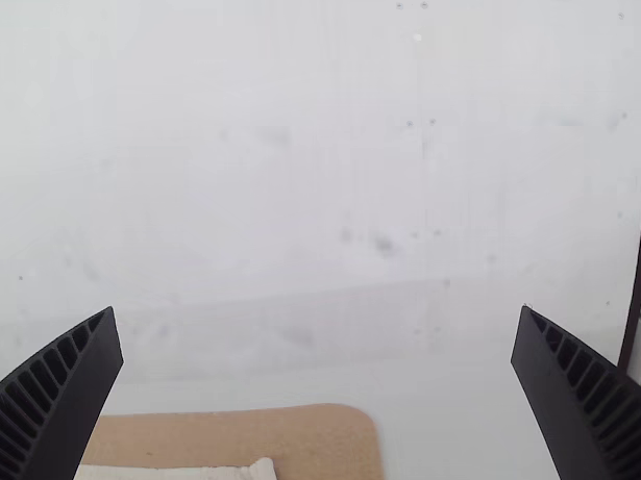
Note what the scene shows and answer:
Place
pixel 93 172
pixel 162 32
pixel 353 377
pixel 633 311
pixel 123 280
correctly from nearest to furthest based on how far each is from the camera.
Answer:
pixel 353 377
pixel 162 32
pixel 93 172
pixel 123 280
pixel 633 311

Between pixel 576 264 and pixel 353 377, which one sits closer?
pixel 353 377

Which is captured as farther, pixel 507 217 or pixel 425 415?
pixel 507 217

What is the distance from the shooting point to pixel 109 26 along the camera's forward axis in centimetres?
62.7

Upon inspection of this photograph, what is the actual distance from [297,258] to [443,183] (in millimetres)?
216

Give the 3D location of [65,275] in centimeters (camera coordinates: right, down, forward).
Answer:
(-37.1, 4.9, 75.8)

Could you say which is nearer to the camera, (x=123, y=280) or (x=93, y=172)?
(x=93, y=172)

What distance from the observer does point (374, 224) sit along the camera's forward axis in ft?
2.456

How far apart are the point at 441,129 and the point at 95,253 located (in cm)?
49.4

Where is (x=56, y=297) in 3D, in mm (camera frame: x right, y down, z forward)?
(-394, 83, 772)

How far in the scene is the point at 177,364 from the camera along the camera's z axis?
831 millimetres

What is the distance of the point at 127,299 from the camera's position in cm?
78.1

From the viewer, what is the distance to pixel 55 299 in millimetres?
774

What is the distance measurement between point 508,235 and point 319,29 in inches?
14.80

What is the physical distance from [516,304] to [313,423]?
0.472m

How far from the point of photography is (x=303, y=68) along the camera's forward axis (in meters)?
0.666

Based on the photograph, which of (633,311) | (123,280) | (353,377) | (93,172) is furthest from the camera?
(633,311)

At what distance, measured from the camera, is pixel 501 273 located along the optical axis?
2.568ft

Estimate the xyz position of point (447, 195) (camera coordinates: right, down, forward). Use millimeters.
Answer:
(166, -59, 736)

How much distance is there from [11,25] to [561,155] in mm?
774

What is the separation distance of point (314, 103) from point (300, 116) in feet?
0.075

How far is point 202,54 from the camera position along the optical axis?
652 millimetres

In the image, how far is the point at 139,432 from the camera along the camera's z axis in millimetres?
439
